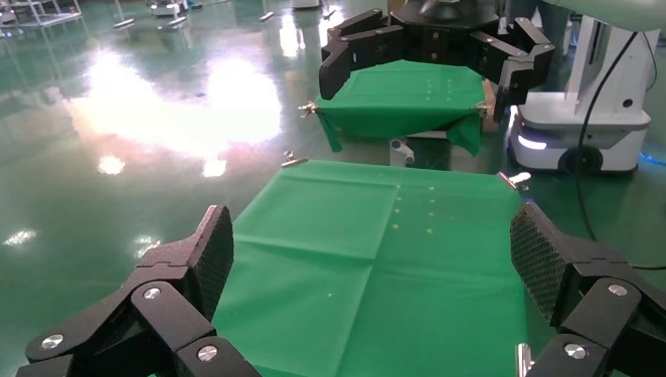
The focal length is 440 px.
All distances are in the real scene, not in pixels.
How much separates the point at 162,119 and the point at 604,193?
2893 millimetres

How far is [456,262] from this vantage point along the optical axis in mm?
820

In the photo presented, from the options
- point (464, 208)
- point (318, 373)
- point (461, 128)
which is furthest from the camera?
point (461, 128)

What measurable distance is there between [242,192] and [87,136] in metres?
1.44

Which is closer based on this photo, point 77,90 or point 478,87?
point 478,87

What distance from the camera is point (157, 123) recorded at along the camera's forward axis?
3246mm

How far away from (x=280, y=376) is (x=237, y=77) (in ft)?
12.18

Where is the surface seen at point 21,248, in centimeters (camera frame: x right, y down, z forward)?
(-147.0, 28.6, 207.9)

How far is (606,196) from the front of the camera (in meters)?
1.98

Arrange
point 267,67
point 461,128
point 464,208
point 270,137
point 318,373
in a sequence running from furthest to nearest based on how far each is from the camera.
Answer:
point 267,67, point 270,137, point 461,128, point 464,208, point 318,373

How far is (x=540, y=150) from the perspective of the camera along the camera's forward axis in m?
2.12

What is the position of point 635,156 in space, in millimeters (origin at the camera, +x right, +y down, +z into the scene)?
(1459, -156, 2066)

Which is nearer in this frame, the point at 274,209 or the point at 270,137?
the point at 274,209

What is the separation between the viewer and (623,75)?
1.83m

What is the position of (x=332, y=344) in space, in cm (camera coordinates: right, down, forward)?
(-0.1, 24.1, 67.0)

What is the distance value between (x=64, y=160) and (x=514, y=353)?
2971 mm

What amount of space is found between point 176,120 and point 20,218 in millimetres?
1283

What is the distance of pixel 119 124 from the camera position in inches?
127.59

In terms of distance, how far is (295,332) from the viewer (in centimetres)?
69.1

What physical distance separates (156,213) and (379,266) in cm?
179.0

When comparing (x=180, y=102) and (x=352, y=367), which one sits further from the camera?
(x=180, y=102)

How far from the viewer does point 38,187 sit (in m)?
2.55

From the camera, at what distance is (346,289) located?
772mm
